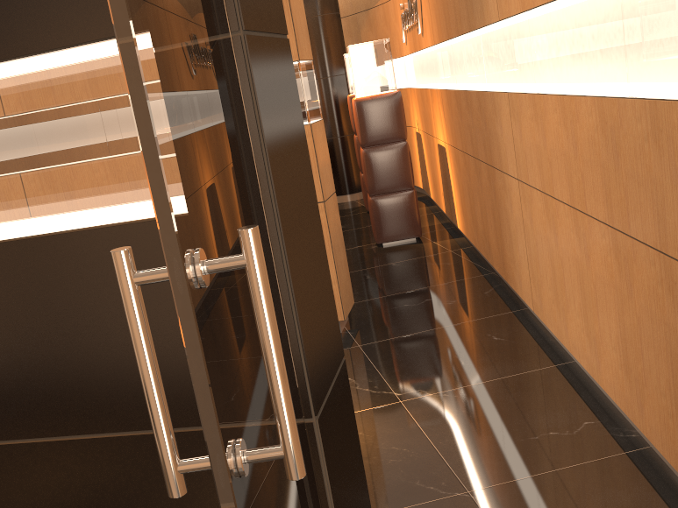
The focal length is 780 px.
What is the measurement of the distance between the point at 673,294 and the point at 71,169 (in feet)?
6.42

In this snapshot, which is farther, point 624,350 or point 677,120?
point 624,350

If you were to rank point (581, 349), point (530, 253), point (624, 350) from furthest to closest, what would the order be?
1. point (530, 253)
2. point (581, 349)
3. point (624, 350)

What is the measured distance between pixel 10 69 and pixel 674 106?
6.12 ft

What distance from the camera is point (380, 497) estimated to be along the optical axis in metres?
3.21

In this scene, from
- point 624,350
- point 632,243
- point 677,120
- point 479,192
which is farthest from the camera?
point 479,192

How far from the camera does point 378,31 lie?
11.0m

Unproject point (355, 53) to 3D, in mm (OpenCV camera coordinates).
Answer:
(158, -1923, 7494)

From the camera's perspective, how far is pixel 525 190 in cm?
451

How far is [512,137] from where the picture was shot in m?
4.63

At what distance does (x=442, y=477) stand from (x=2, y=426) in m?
1.92

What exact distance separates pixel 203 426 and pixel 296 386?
877mm

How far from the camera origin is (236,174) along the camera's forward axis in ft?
4.41

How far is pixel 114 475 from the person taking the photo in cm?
193

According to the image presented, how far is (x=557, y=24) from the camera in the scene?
3418 mm

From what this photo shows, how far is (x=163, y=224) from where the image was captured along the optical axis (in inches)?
32.2

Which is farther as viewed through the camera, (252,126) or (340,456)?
(340,456)

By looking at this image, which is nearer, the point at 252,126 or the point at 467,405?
the point at 252,126

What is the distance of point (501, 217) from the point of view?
17.7ft

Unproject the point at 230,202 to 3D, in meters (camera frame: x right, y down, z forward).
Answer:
(-0.17, -0.08, 1.22)

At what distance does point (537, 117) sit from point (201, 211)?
331 centimetres

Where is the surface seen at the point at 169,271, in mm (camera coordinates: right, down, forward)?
(-182, 18, 828)

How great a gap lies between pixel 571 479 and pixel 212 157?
2499mm
